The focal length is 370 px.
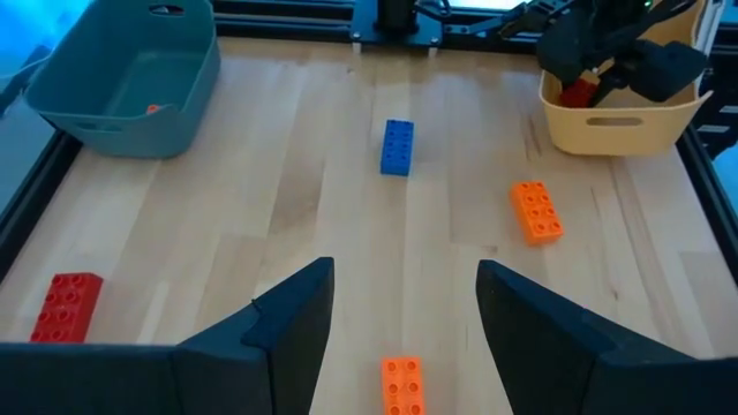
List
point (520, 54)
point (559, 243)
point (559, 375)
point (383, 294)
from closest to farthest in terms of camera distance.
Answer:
point (559, 375) < point (383, 294) < point (559, 243) < point (520, 54)

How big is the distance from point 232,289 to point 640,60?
0.458m

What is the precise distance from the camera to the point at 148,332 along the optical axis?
0.334 meters

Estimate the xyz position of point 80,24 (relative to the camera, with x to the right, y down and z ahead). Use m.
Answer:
(-0.341, -0.218, 0.431)

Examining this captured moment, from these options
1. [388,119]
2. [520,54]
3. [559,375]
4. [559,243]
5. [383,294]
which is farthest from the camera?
[520,54]

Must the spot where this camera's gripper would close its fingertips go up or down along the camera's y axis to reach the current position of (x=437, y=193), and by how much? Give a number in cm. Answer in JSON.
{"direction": "up", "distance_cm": 3.9}

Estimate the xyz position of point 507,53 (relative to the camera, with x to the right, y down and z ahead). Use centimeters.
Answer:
(19.6, -22.9, 53.8)

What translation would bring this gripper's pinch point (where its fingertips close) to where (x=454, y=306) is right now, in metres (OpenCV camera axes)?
(0.067, 0.070, 0.242)

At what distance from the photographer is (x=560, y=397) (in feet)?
0.215

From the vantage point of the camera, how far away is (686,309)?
0.353 m

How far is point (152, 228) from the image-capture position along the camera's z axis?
38.7 cm

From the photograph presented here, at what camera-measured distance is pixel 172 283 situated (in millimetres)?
358

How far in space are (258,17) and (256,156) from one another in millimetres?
255

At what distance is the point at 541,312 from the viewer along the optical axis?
0.071m

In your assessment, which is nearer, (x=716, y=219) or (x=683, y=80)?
(x=683, y=80)

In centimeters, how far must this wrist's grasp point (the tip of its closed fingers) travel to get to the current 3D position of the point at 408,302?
25.3

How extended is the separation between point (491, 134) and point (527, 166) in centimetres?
6.0

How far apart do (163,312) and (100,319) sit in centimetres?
5.6

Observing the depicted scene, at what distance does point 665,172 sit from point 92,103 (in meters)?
0.685

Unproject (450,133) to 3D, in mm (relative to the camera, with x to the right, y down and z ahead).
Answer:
(96, -96, 459)

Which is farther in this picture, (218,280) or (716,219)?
(716,219)

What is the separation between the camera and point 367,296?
1.163ft

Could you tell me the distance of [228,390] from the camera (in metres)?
0.047

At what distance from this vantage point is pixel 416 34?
20.47 inches

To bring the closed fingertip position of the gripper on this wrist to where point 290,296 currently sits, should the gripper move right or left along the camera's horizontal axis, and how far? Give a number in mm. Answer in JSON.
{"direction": "left", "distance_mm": 27}

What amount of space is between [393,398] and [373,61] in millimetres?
427

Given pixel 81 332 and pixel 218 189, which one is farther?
pixel 218 189
